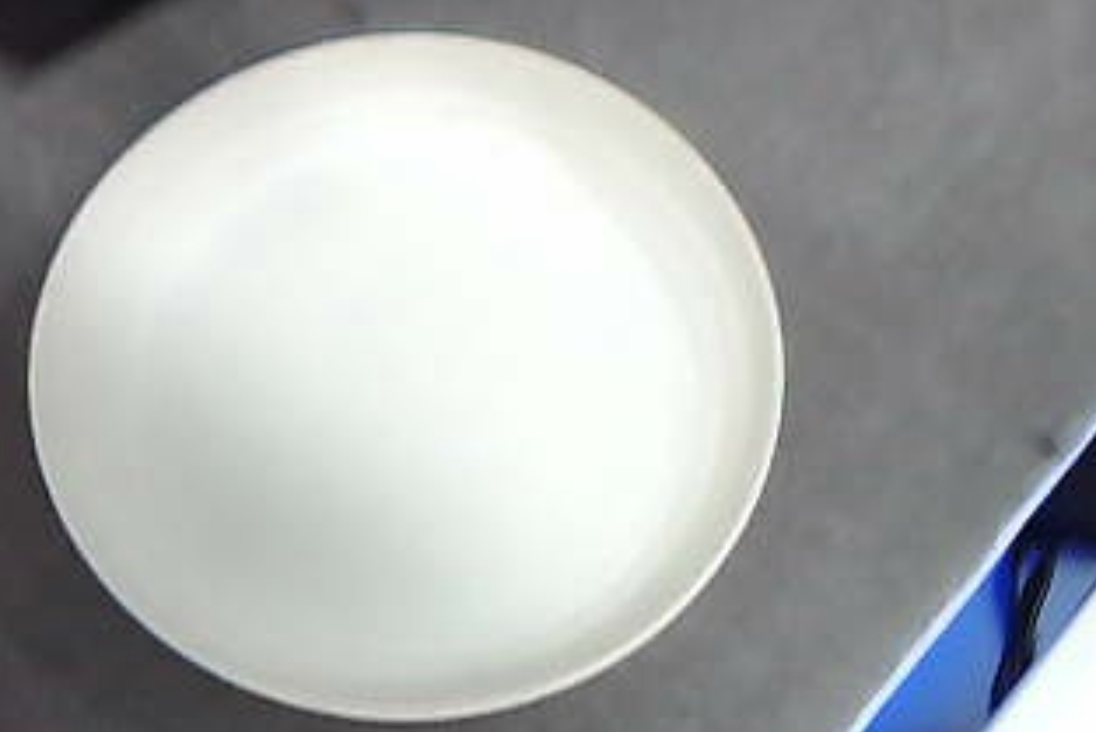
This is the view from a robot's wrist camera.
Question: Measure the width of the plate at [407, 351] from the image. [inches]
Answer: 7.9 in.

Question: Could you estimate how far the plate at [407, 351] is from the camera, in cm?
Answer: 44.8 cm.

